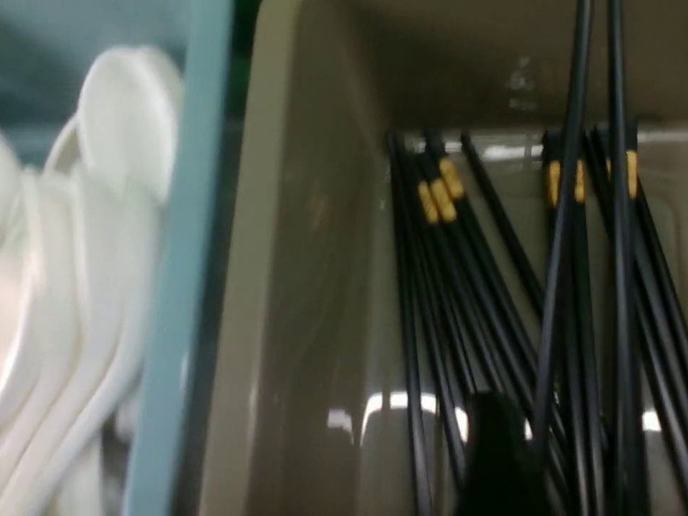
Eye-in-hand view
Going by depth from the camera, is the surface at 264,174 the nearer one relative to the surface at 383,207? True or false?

true

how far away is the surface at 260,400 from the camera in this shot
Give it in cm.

20.3 centimeters

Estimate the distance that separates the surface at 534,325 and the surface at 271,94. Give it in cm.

14.1 centimeters

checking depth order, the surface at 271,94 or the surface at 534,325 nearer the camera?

the surface at 271,94

